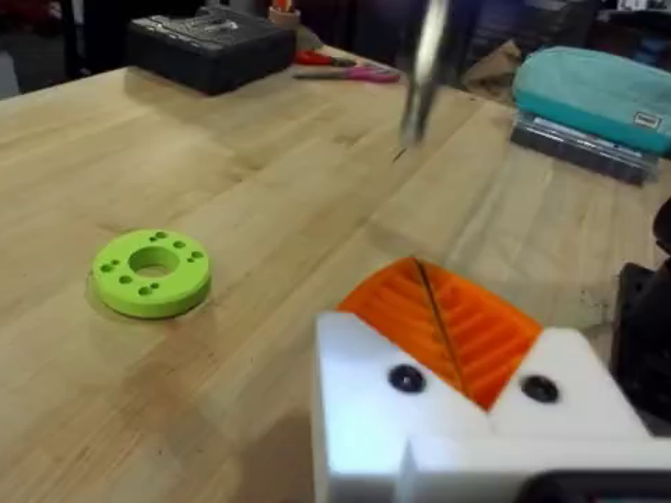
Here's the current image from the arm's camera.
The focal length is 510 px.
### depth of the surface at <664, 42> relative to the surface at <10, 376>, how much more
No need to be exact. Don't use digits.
Fifty-one inches

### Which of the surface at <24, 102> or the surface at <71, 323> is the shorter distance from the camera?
The surface at <71, 323>

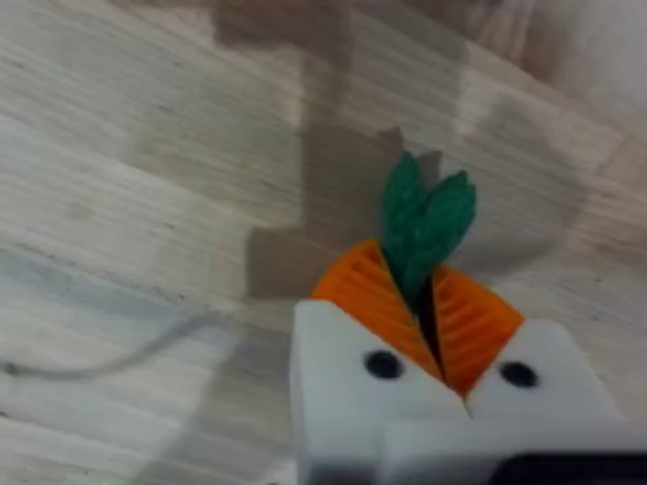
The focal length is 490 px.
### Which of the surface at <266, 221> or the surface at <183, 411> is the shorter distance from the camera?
The surface at <266, 221>

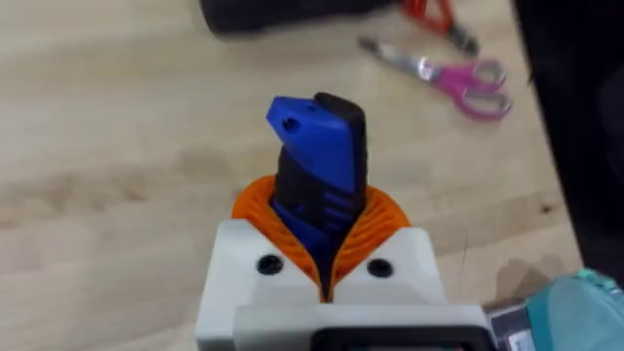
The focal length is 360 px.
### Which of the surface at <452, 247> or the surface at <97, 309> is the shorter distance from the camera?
The surface at <97, 309>

